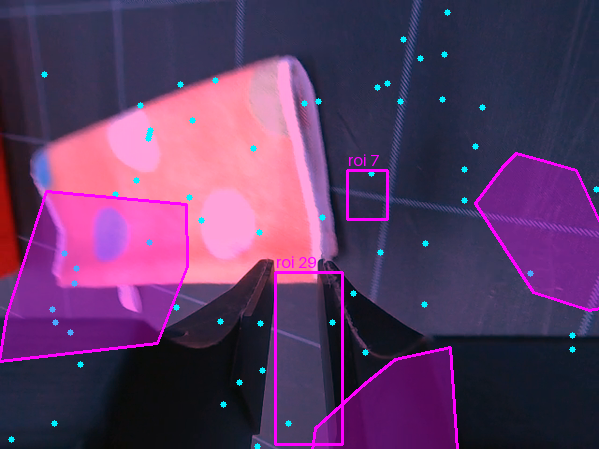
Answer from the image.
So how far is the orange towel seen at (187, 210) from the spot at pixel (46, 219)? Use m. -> 0.211
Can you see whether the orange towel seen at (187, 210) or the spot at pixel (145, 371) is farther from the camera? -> orange towel seen at (187, 210)
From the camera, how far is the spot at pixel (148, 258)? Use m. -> 0.272
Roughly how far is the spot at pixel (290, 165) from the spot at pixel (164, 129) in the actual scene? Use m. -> 0.094
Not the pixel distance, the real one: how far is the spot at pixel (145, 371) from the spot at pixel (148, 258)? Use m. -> 0.254
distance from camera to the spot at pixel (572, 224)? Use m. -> 0.169
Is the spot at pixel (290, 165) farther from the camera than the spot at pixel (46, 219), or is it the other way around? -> spot at pixel (46, 219)
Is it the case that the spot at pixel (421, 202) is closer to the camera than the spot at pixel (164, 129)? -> yes
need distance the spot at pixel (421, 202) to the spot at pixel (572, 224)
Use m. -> 0.069
